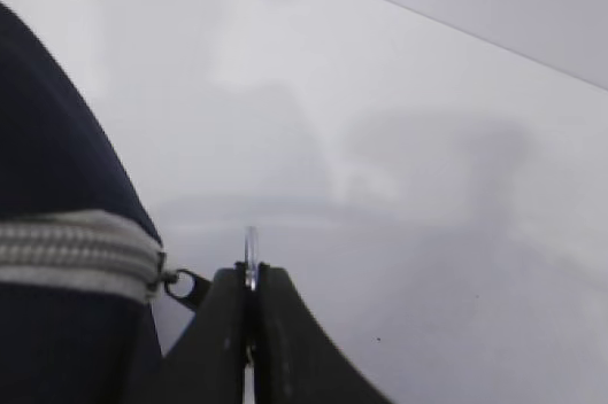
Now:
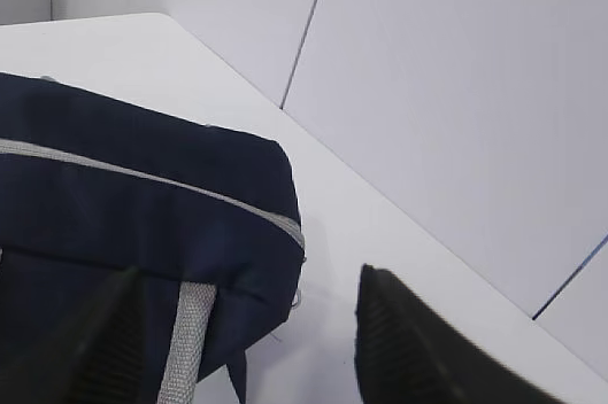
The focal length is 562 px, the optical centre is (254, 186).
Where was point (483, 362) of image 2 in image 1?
on the gripper
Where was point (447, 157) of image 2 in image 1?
out of view
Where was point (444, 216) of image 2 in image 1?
out of view
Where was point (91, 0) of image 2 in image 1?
out of view
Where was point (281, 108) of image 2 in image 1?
out of view
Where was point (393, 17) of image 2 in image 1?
out of view
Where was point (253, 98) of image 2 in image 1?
out of view
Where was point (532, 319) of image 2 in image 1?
out of view
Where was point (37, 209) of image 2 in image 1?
out of view
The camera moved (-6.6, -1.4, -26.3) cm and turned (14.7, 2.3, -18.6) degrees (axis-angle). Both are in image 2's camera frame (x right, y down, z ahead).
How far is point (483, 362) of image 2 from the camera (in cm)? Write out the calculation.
Same point in image 1: it moves with the camera, so can't triangulate
Estimated depth ≈ 8.3 cm
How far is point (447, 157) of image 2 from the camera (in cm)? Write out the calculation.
Same point in image 1: out of view, so can't triangulate
Estimated depth ≈ 59.9 cm
